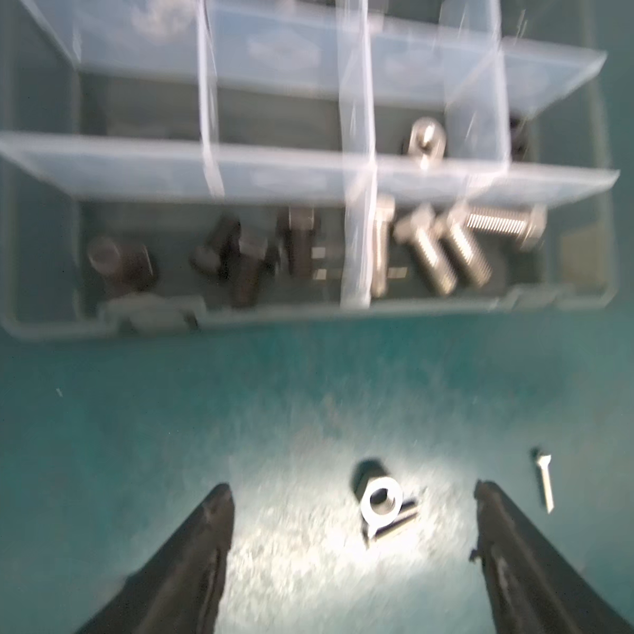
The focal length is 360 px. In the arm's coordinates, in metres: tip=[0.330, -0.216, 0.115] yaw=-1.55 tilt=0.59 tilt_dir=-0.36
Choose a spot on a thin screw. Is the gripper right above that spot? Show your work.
Thin screw: pixel (413, 227)
Where the gripper would land: (301, 418)
Offset right in the picture ≈ 0.061 m
Offset up in the picture ≈ 0.102 m
Picture right, in the arm's axes = (cos(yaw), sin(yaw)) = (cos(-1.55), sin(-1.55)) = (0.021, -1.000)
Picture up, in the arm's axes = (-sin(yaw), cos(yaw)) = (1.000, 0.021)
Move = offset right · picture right + offset up · picture up = 0.061 · (0.021, -1.000) + 0.102 · (1.000, 0.021) = (0.103, -0.059) m
Goal = tip + move = (0.330, -0.216) + (0.103, -0.059) = (0.433, -0.275) m
Length of the move = √(0.103² + (-0.059)²) = 0.119 m
Lined up (within 0.02 m)? 0.119 ≥ 0.02, so no
